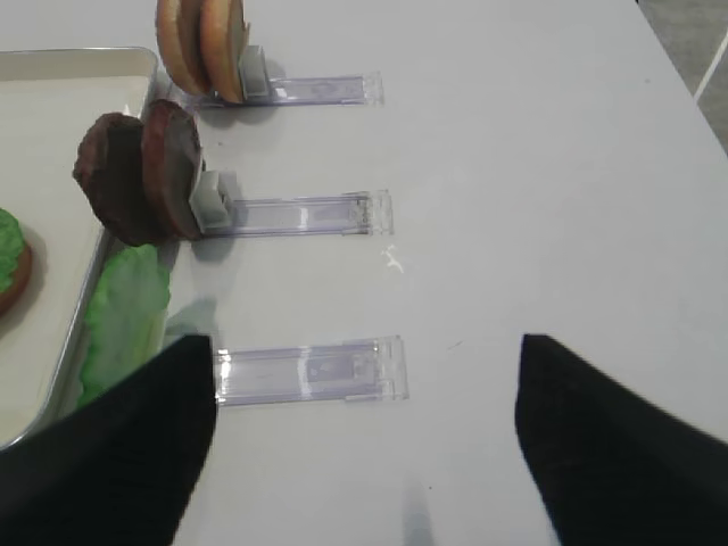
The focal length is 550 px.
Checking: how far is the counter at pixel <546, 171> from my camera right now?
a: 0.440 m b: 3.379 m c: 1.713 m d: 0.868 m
a

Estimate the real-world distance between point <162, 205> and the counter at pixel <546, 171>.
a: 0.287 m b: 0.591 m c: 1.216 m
a

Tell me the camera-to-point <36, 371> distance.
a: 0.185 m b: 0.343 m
b

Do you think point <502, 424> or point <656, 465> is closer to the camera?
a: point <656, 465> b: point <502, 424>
a

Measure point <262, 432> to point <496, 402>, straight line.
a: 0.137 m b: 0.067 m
a

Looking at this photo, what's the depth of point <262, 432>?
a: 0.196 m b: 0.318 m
b

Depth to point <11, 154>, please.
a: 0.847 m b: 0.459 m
b

